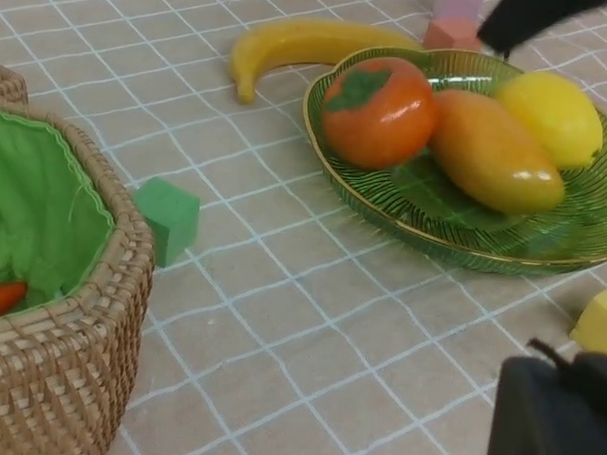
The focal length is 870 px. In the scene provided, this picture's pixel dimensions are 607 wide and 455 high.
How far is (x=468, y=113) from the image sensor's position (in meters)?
0.612

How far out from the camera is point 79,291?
0.334m

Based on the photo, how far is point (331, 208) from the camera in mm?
602

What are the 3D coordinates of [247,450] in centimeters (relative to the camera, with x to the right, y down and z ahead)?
(-2.9, 11.2, 44.4)

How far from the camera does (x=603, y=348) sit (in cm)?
53.7

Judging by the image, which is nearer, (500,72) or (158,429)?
(158,429)

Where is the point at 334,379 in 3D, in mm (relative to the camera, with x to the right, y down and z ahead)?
(17, 84, 490)

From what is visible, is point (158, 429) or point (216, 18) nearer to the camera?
point (158, 429)

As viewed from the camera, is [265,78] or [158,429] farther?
[265,78]

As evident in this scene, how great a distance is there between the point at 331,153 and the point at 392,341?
16.2 centimetres

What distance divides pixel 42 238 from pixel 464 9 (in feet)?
1.685

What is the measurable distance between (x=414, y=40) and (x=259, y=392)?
1.453 ft

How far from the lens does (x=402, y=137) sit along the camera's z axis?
0.596m

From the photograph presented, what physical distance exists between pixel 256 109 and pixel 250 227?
5.45 inches

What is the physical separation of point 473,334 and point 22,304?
264mm

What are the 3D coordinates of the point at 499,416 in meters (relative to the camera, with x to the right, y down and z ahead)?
(0.026, 0.025, 0.119)

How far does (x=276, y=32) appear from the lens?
2.314 feet

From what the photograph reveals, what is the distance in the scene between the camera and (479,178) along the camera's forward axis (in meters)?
0.594

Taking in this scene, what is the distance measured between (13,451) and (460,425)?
244 millimetres

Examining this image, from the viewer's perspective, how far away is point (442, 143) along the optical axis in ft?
2.018

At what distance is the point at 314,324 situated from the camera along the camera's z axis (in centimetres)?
51.8
